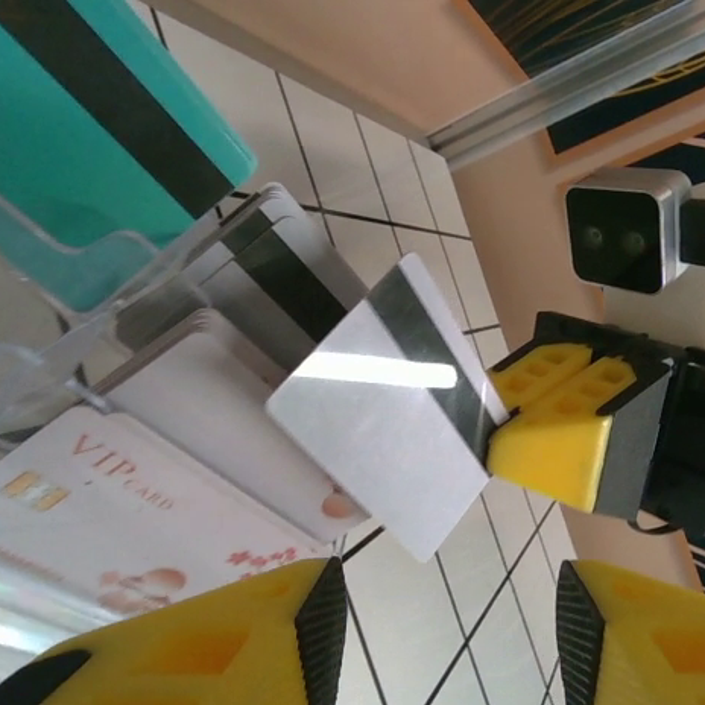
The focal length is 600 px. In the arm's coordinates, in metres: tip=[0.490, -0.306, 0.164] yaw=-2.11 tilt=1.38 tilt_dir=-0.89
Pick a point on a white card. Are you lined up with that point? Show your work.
White card: pixel (385, 418)
Going straight down, the gripper lands: left of the picture
Offset right in the picture: about 0.024 m
Offset up in the picture: about 0.060 m
Picture right, in the arm's axes = (cos(yaw), sin(yaw)) = (cos(-2.11), sin(-2.11)) = (-0.513, -0.858)
Picture up, in the arm's axes = (-sin(yaw), cos(yaw)) = (0.858, -0.513)
Move = offset right * picture right + offset up * picture up = 0.024 * (-0.513, -0.858) + 0.060 * (0.858, -0.513) = (0.039, -0.051) m
Goal = tip + move = (0.490, -0.306) + (0.039, -0.051) = (0.529, -0.357) m
Distance to move = sqrt(0.039^2 + (-0.051)^2) = 0.064 m
Lined up (within 0.02 m)? 0.064 >= 0.02, so no
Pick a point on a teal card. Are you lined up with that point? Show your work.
Teal card: pixel (88, 107)
Going straight down, the gripper lands: left of the picture
Offset right in the picture: about -0.068 m (as if seen from straight overhead; perspective puts the point's pixel right of the landing spot)
Offset up in the picture: about 0.085 m
Picture right, in the arm's axes = (cos(yaw), sin(yaw)) = (cos(-2.11), sin(-2.11)) = (-0.513, -0.858)
Picture up, in the arm's axes = (-sin(yaw), cos(yaw)) = (0.858, -0.513)
Move = offset right * picture right + offset up * picture up = -0.068 * (-0.513, -0.858) + 0.085 * (0.858, -0.513) = (0.108, 0.015) m
Goal = tip + move = (0.490, -0.306) + (0.108, 0.015) = (0.598, -0.291) m
Distance to move = sqrt(0.108^2 + 0.015^2) = 0.109 m
Lined up (within 0.02 m)? 0.109 >= 0.02, so no
